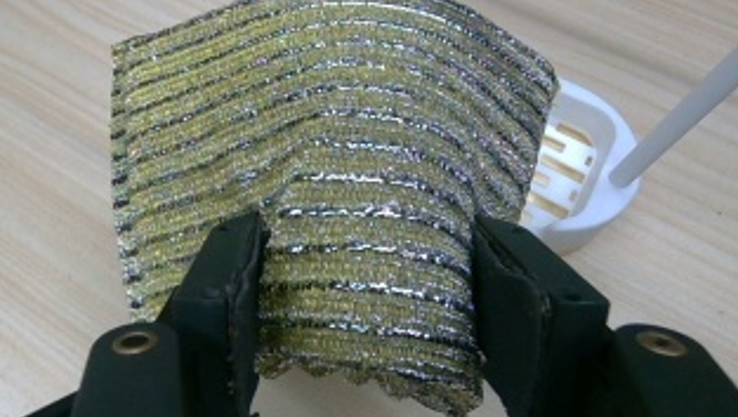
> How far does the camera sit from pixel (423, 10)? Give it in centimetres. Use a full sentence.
The range from the camera to pixel (423, 10) is 11.0 centimetres.
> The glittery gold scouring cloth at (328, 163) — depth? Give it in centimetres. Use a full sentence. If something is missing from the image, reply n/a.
Along the camera's viewing axis, the glittery gold scouring cloth at (328, 163) is 9.2 centimetres out.
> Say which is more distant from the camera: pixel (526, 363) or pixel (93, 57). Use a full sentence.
Depth comparison of pixel (526, 363) and pixel (93, 57): the farther is pixel (93, 57).
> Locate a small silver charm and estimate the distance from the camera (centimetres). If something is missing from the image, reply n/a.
n/a
